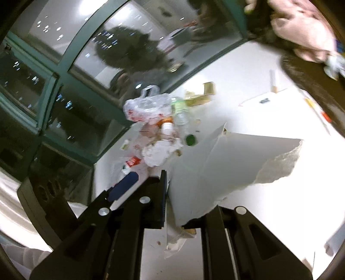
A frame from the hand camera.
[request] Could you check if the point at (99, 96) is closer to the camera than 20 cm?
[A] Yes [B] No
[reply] B
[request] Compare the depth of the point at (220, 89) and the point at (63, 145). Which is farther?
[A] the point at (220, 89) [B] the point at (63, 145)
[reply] B
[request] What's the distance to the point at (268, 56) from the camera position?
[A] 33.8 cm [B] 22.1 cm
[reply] A
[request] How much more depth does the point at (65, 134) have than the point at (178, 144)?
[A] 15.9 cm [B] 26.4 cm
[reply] B
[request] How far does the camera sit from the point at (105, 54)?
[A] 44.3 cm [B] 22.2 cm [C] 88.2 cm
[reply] A
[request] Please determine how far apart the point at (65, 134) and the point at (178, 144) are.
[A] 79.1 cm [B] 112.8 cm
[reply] A
